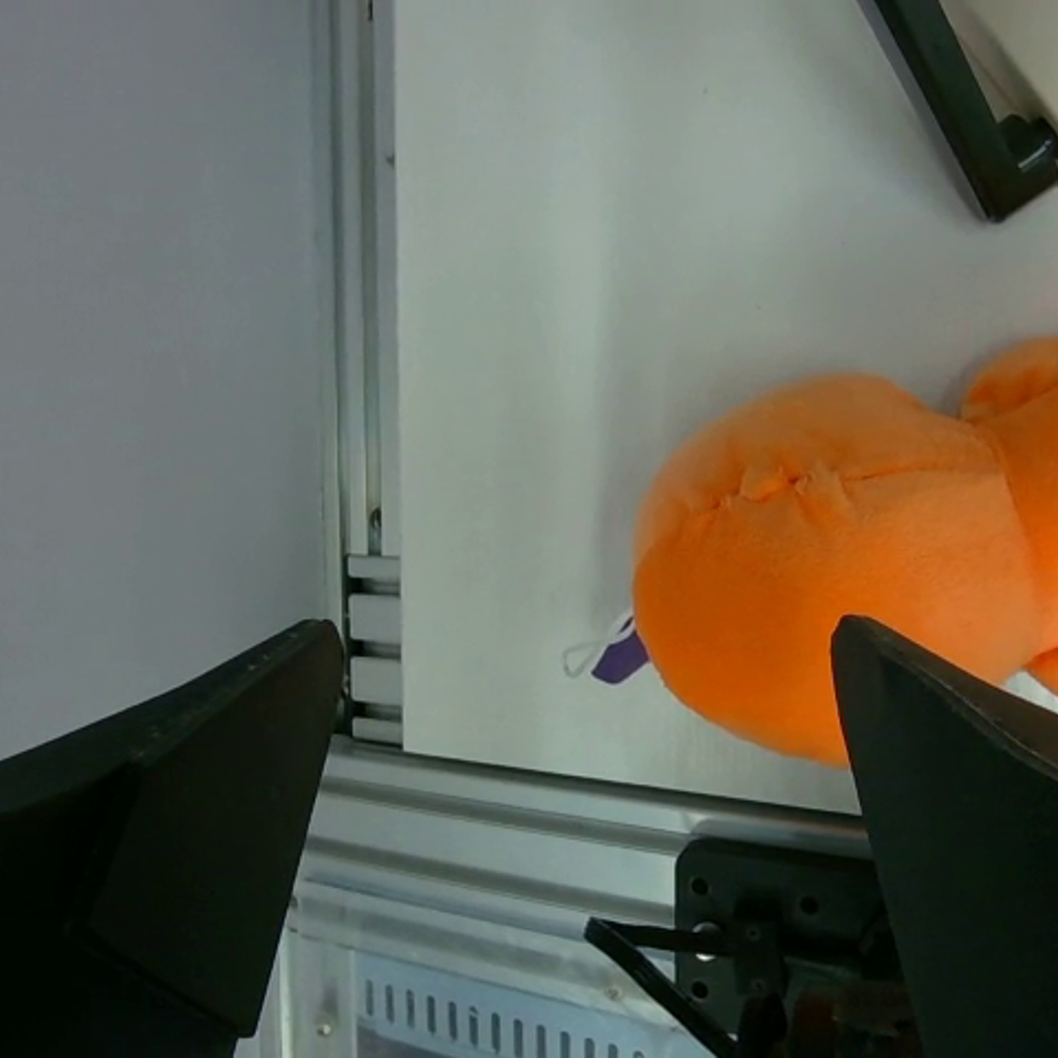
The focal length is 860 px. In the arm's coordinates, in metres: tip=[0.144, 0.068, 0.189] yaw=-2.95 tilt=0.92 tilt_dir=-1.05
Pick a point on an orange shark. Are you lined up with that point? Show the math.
Orange shark: pixel (1015, 534)
Going straight down, the gripper lands at: (712, 596)
Offset right in the image ≈ 0.072 m
Offset up in the image ≈ 0.017 m
Image right, in the arm's axes = (cos(yaw), sin(yaw)) = (cos(-2.95), sin(-2.95)) = (-0.982, -0.190)
Image up, in the arm's axes = (-sin(yaw), cos(yaw)) = (0.190, -0.982)
Move = offset right × image right + offset up × image up = 0.072 × (-0.982, -0.190) + 0.017 × (0.190, -0.982) = (-0.067, -0.030) m
Target = tip + move = (0.144, 0.068) + (-0.067, -0.030) = (0.077, 0.038) m
Distance to move = √((-0.067)² + (-0.030)²) = 0.073 m
Lined up (within 0.02 m)? 0.073 ≥ 0.02, so no
